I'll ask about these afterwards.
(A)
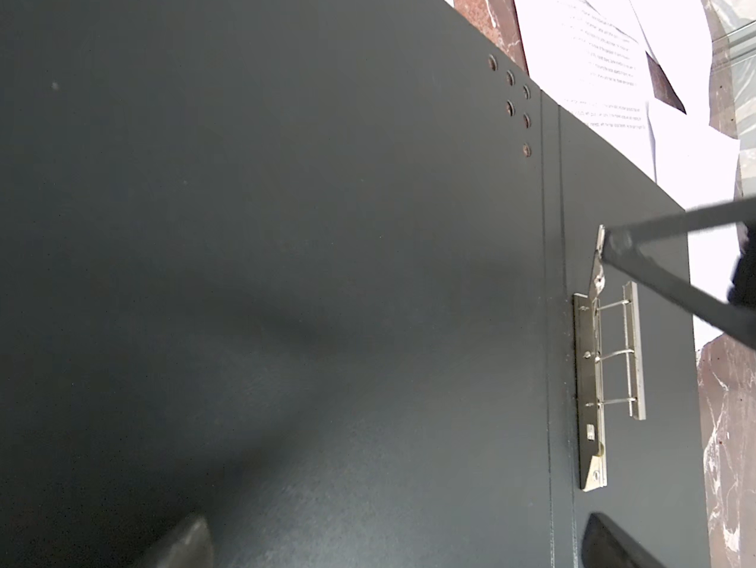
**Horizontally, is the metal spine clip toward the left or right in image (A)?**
right

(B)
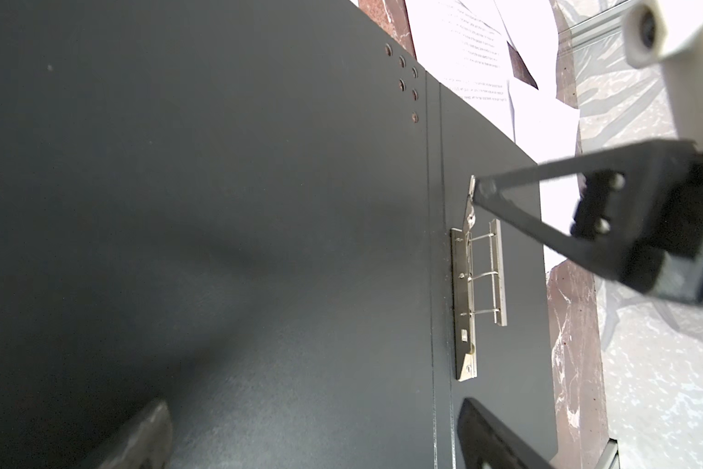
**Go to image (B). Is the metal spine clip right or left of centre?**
right

